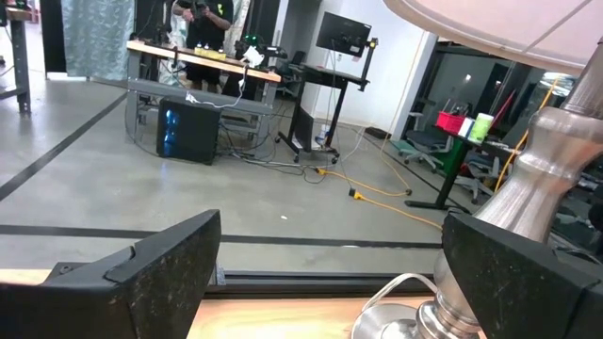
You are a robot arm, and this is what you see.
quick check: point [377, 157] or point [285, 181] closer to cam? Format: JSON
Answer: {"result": "point [285, 181]"}
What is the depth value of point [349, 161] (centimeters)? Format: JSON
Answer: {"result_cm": 352}
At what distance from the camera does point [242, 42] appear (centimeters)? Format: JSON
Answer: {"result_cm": 239}
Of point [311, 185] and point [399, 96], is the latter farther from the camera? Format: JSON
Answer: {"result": true}
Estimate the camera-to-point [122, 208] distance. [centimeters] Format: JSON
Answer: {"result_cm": 173}
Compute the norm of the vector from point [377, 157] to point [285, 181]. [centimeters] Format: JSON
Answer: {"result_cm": 175}
